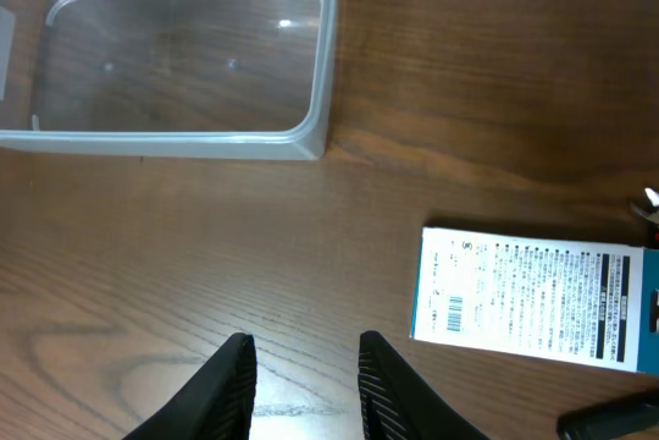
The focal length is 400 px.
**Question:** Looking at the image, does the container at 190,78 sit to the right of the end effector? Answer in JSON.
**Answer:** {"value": false}

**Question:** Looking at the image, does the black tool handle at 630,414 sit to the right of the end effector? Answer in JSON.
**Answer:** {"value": true}

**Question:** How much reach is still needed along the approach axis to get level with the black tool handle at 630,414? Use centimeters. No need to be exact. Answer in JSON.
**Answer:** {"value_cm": 10}

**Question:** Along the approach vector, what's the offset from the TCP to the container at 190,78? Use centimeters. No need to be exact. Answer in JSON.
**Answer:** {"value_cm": 29}

